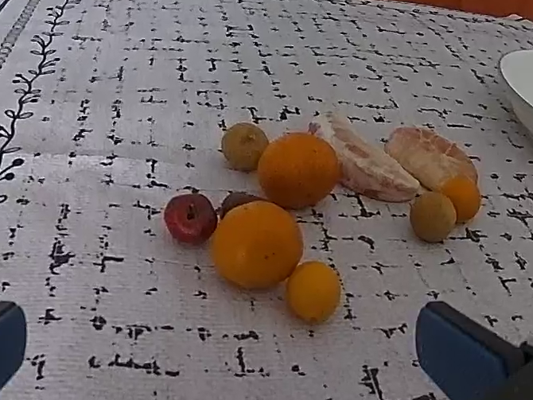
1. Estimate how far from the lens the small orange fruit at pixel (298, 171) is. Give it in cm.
Around 29.7 centimeters.
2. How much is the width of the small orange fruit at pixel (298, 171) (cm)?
Around 4.2 centimeters.
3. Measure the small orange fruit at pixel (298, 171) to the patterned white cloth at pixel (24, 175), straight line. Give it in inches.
Around 5.8 inches.
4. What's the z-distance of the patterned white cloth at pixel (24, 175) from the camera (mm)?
Around 310 millimeters.
